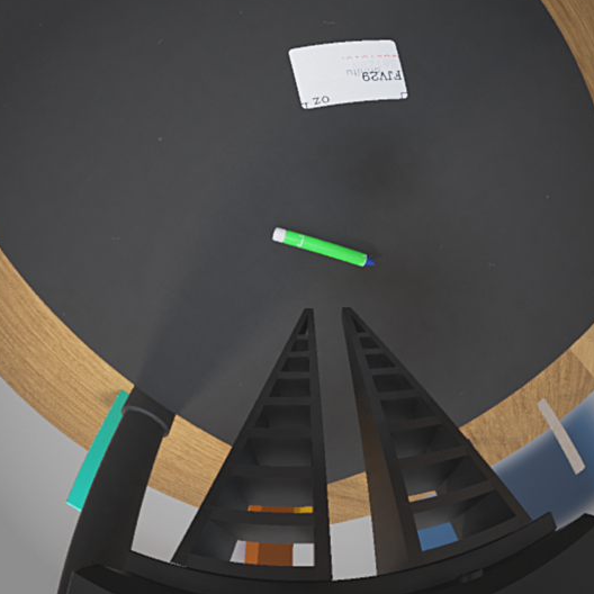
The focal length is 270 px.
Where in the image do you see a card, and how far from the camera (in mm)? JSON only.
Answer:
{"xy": [348, 72], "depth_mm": 156}

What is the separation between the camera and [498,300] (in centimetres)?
25.6

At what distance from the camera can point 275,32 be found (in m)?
0.138

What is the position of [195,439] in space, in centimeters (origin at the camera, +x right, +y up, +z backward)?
(-89.3, -124.1, -201.7)

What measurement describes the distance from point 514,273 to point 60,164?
1.687ft

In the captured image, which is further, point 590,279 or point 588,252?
point 590,279

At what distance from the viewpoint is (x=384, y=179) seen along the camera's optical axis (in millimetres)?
200

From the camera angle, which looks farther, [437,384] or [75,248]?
[437,384]

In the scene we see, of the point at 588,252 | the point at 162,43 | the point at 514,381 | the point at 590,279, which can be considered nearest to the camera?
the point at 162,43

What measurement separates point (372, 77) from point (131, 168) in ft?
0.720

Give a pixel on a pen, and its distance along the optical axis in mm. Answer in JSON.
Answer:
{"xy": [322, 246], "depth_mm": 221}

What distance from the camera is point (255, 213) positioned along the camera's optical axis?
0.713 ft

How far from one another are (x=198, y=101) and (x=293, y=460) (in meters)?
0.240

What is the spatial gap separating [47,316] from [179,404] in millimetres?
1989

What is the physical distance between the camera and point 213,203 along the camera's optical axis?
0.212 metres

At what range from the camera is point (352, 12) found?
0.126 metres

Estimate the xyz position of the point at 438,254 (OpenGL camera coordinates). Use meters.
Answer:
(0.135, 0.041, -0.232)

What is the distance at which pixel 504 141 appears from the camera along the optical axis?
0.170 metres

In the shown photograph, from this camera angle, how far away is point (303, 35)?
14.0cm
